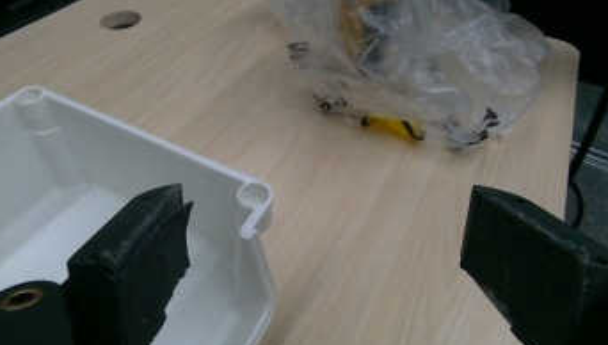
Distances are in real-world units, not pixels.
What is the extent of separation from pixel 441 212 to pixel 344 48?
147 millimetres

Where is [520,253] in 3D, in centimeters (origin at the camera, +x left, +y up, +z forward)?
(-4.4, -1.7, 7.9)

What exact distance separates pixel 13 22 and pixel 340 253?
2.125 meters

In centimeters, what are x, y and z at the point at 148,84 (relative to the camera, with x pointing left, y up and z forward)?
(15.9, 9.0, 39.1)

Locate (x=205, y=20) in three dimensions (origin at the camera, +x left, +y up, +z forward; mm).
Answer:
(124, 190, 483)

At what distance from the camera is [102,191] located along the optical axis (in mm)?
294

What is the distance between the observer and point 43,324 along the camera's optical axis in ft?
0.181

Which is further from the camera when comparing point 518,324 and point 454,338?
point 454,338

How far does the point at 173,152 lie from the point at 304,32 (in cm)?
15.3

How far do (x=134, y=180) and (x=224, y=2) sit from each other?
34.6 centimetres

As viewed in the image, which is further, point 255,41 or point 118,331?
point 255,41

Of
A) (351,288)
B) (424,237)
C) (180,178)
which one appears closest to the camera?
(180,178)

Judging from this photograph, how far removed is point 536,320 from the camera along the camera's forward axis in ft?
0.247

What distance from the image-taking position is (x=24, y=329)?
54 mm

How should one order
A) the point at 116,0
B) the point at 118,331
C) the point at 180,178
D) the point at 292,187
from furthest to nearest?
the point at 116,0
the point at 292,187
the point at 180,178
the point at 118,331

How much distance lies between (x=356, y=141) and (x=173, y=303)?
8.05 inches

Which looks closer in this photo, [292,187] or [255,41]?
[292,187]

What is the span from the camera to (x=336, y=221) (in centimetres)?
29.3

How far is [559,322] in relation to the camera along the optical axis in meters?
0.070

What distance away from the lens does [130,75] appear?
39.9cm

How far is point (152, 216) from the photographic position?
7.9cm

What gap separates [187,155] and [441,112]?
0.206 metres

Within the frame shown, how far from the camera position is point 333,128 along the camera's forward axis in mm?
362
